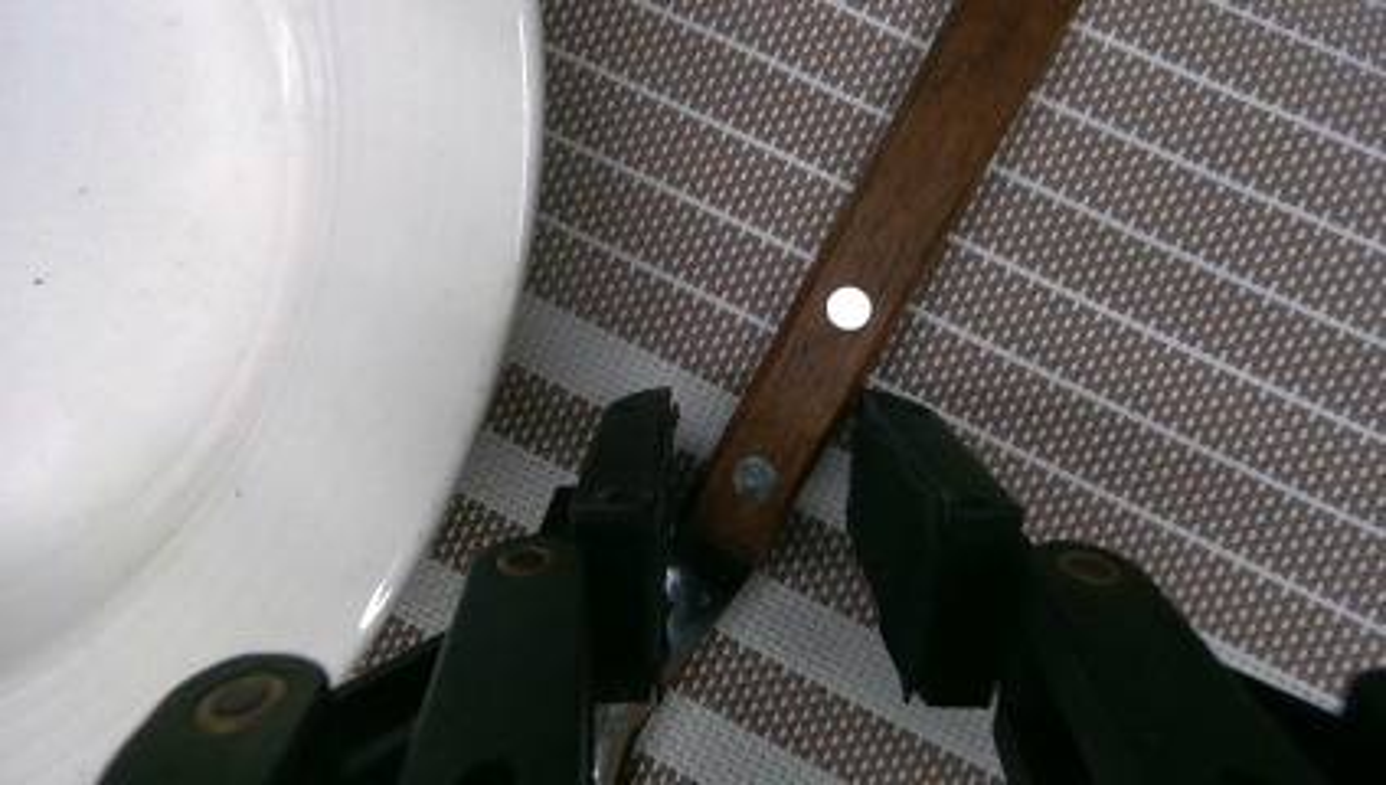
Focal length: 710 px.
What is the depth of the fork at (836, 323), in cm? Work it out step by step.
Real size ~ 1.3 cm
Edges: (794, 300), (880, 348)
Size in pixels = sqrt((880 - 794)**2 + (348 - 300)**2) = 98 px
Depth = focal length * real size / size in pixels = 710 * 1.3 / 98 = 9.4 cm
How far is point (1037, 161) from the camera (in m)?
0.115
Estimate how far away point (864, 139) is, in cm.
11.7
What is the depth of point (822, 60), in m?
0.118
